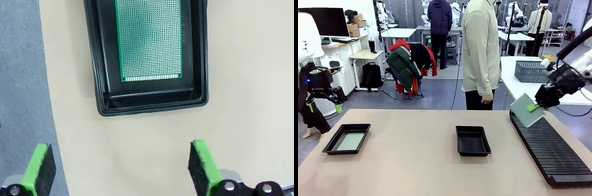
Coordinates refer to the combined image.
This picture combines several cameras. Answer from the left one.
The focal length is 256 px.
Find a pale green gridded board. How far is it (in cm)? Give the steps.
Position in the image: (149, 34)
Opposite edges: (117, 34), (181, 30)
Size in the image = √((181 − 117)² + (34 − 30)²) = 64 px
True size ≈ 8.0 cm
Distance from the camera = focal length × true size / size in the image = 256 × 8.0 / 64 = 32.0 cm
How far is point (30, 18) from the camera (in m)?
1.18
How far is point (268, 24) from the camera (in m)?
0.30
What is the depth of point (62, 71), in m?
0.33
